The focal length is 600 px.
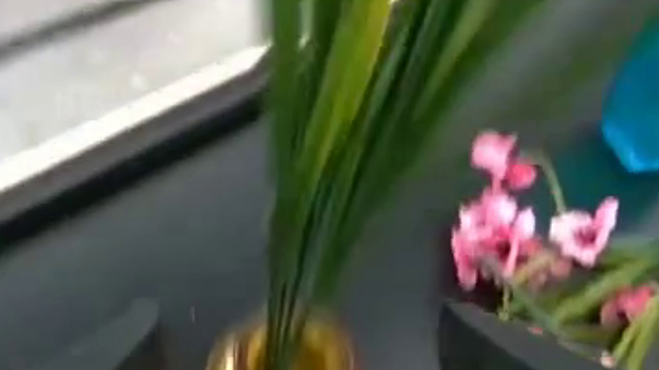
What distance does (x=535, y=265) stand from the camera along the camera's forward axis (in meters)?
0.319

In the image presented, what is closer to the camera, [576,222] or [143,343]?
[143,343]

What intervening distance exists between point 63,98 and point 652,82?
139.4cm

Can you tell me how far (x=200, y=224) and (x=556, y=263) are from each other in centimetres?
18.5

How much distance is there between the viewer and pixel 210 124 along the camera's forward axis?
1.152ft

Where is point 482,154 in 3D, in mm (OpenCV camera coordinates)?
(91, -18, 380)

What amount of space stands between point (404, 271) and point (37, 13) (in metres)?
1.632

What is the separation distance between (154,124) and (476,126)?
20.2 centimetres

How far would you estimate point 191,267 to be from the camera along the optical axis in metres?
0.304

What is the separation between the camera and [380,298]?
1.024 feet

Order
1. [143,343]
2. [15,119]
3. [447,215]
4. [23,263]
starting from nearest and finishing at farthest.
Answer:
1. [143,343]
2. [23,263]
3. [447,215]
4. [15,119]

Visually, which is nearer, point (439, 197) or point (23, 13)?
point (439, 197)

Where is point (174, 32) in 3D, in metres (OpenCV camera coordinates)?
(-0.432, -0.424, 1.652)

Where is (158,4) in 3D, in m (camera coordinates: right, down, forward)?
(-0.494, -0.518, 1.704)

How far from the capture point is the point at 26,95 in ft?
4.745

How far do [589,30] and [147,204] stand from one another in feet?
1.161

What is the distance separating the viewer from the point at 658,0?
51.4 centimetres

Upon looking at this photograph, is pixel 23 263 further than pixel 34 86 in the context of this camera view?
No

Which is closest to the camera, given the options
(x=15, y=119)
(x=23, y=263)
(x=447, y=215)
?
(x=23, y=263)

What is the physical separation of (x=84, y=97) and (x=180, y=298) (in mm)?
1333

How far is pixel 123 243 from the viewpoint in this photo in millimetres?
305

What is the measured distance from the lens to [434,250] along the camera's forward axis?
1.100 feet

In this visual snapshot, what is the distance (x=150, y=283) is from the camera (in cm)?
29.5
